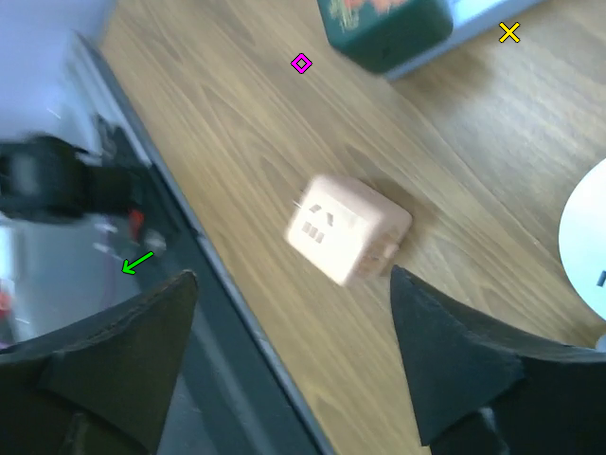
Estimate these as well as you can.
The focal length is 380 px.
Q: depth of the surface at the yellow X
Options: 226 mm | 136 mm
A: 226 mm
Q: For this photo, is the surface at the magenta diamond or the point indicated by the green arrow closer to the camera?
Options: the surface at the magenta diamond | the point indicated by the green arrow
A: the surface at the magenta diamond
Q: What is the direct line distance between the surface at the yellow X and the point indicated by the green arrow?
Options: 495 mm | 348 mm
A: 495 mm
